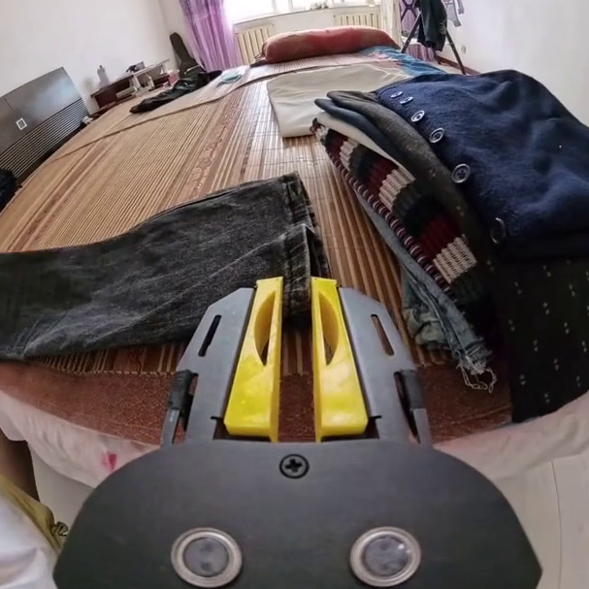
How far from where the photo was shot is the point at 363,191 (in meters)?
0.295

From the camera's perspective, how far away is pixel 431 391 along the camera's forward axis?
0.194 meters

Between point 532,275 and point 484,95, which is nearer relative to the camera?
point 532,275

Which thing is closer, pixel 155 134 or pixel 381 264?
pixel 381 264

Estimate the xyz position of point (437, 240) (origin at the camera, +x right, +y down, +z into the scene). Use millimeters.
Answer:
(110, -39, 190)

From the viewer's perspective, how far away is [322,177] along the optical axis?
0.369 m

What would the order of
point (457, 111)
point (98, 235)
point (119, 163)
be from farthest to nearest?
point (119, 163) > point (98, 235) > point (457, 111)

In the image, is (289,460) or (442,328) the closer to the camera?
(289,460)

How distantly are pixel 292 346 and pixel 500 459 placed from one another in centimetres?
20.6

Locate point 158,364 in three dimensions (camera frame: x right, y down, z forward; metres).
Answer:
(-0.122, 0.066, 0.230)

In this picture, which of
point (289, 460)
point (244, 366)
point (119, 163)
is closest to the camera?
point (289, 460)

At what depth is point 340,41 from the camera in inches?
36.51

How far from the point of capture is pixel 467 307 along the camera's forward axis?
0.579ft

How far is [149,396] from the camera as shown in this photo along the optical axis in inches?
8.49

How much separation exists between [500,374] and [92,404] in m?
0.371

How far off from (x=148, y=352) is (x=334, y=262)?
198mm

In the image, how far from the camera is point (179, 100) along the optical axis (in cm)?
100.8

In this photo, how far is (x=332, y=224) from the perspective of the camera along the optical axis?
1.001ft

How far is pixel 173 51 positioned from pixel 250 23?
1.201 metres

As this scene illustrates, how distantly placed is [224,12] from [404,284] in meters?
4.299

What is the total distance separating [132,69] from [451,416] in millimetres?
3290

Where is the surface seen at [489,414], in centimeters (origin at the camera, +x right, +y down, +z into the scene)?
(15.0, 10.0, 17.3)

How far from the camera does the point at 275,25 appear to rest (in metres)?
2.541
